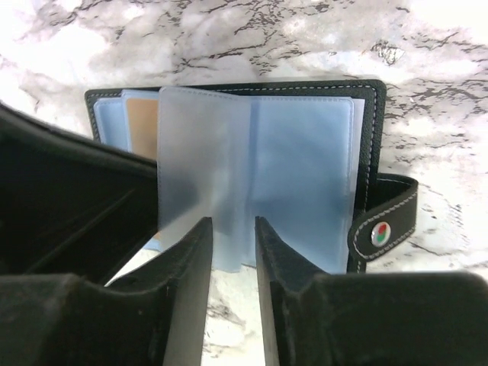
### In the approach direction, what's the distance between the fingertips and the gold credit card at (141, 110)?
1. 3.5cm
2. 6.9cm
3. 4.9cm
3. 4.9cm

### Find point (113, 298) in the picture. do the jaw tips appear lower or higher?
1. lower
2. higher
2. higher

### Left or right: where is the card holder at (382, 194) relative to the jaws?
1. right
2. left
1. right

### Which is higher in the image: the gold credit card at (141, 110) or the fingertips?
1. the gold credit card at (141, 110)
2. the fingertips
1. the gold credit card at (141, 110)

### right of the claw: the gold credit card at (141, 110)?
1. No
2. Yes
1. No

